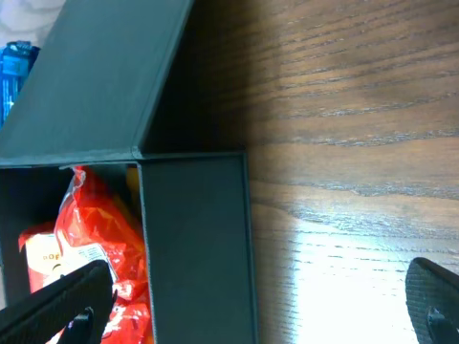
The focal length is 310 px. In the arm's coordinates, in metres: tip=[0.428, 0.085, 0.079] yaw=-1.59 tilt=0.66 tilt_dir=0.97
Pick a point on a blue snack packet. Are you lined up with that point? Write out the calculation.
Blue snack packet: pixel (15, 55)
Going straight down, the gripper lands at: (346, 222)
Error right in the picture ≈ -0.329 m
Error up in the picture ≈ 0.132 m
Picture right, in the arm's axes = (cos(yaw), sin(yaw)) = (cos(-1.59), sin(-1.59)) = (-0.019, -1.000)
Picture up, in the arm's axes = (-sin(yaw), cos(yaw)) = (1.000, -0.019)
Move = error right × picture right + error up × picture up = -0.329 × (-0.019, -1.000) + 0.132 × (1.000, -0.019) = (0.138, 0.326) m
Target = tip + move = (0.428, 0.085) + (0.138, 0.326) = (0.566, 0.411) m
Length of the move = √(0.138² + 0.326²) = 0.354 m
Lined up (within 0.02 m)? 0.354 ≥ 0.02, so no
